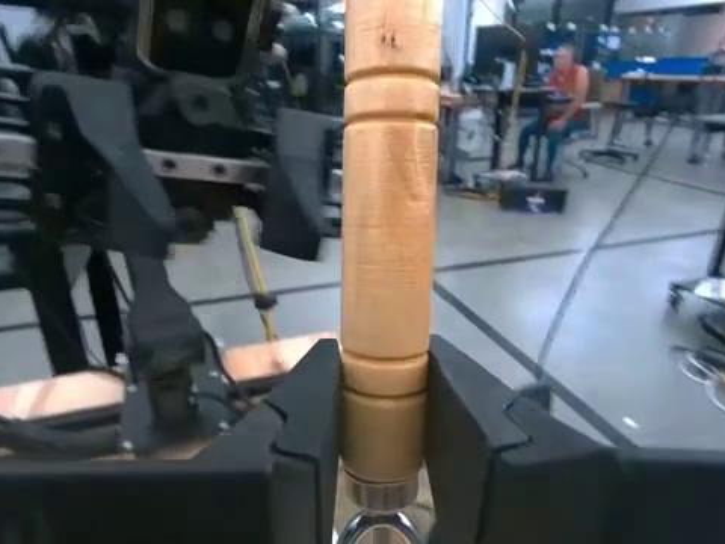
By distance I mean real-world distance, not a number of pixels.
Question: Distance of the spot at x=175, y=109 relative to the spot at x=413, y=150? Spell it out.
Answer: Fifteen centimetres

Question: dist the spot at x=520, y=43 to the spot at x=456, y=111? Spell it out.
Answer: Ninety-six centimetres

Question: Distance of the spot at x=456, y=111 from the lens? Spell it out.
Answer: Five hundred thirty-nine centimetres

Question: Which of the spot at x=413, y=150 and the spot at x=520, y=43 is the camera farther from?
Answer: The spot at x=520, y=43

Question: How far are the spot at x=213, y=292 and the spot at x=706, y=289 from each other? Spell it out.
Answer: Two hundred sixty-five centimetres

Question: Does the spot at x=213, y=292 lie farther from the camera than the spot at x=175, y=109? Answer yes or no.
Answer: Yes

